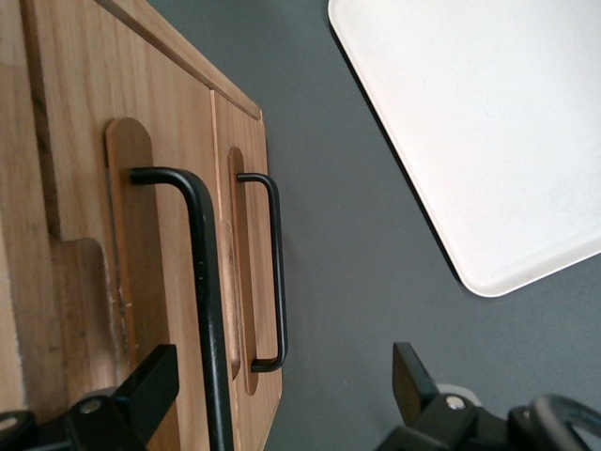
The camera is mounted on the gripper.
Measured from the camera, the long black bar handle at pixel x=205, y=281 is 14.8 cm away.
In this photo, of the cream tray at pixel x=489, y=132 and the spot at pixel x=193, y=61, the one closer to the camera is the spot at pixel x=193, y=61.
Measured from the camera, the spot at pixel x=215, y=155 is 25.7 cm away.
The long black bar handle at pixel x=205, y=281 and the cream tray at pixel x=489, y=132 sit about 36.1 cm from each other.
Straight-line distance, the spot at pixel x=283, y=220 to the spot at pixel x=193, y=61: 23.1 cm.
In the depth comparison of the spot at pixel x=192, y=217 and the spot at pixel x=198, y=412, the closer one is the spot at pixel x=192, y=217.
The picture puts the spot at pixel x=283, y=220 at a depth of 43.0 cm.
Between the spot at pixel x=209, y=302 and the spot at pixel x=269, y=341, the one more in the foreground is the spot at pixel x=209, y=302.
